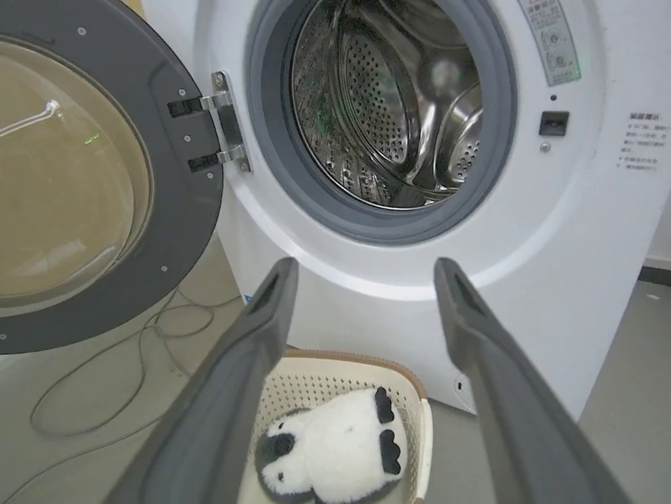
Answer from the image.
point (343, 110) or point (536, 168) nearer to camera
Tell me briefly.
Should be point (536, 168).
Is point (30, 376) more than 0.55 m from where the picture was taken? True or false?
True
Give me the depth of point (84, 421). Round it. Tell me briefly.
It's roughly 0.69 m from the lens.
Is point (343, 398) in excess of 0.9 m from the lens? True or false?
False
Estimate the distance between the camera and point (574, 189). Round it. Tell me briefly.
I'd estimate 0.30 m.
